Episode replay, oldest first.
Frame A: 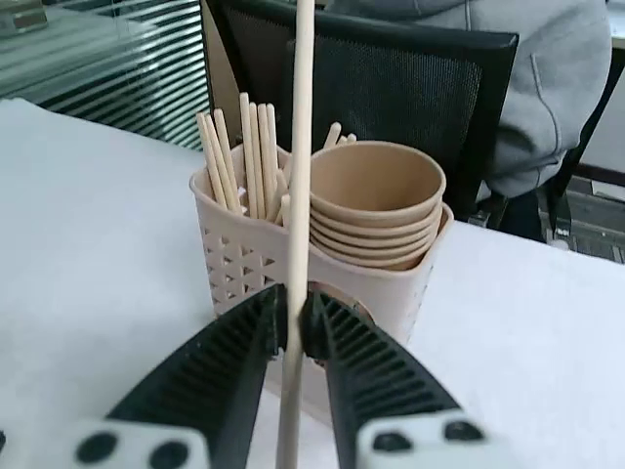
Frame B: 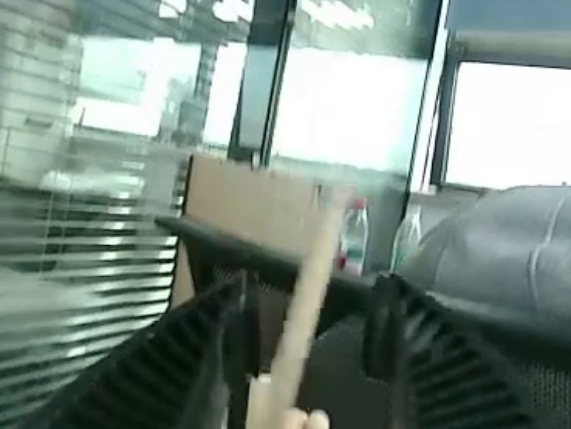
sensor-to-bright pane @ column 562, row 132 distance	2.221 m
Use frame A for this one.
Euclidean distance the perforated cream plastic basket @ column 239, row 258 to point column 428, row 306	0.208 m
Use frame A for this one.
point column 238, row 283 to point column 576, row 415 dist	0.269 m
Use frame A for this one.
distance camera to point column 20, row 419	0.298 m
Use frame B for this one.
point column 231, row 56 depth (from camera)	1.232 m
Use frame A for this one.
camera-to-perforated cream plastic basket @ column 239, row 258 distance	0.269 m
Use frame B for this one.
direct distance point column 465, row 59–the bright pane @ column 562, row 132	0.401 m
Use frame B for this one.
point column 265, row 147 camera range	1.369 m
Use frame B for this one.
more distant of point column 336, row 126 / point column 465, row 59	point column 465, row 59
